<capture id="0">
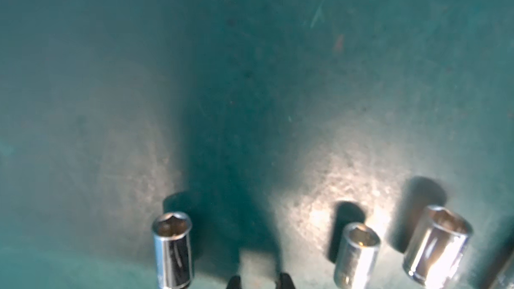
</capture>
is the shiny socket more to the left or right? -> right
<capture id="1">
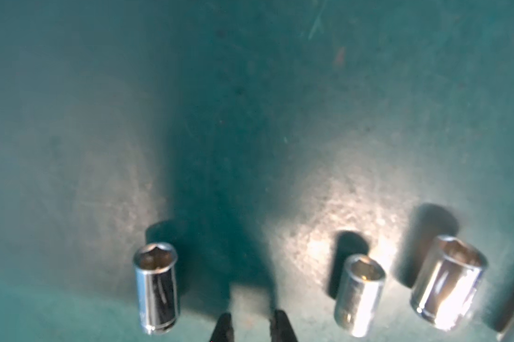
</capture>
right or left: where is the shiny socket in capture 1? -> right
